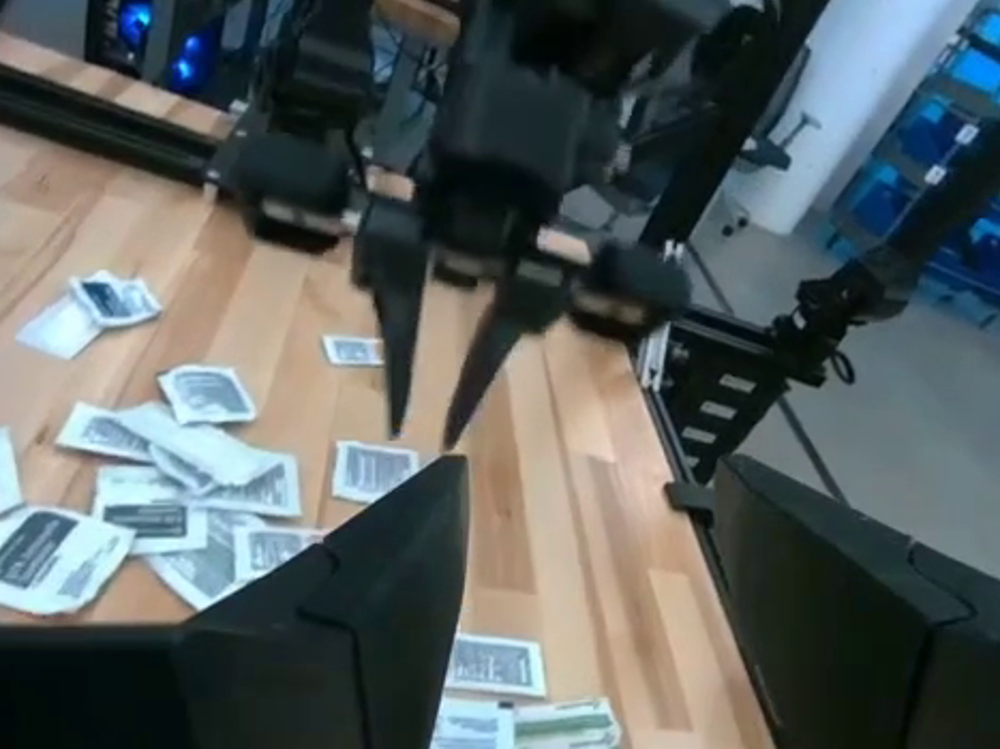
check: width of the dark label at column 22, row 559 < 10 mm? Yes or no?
No.

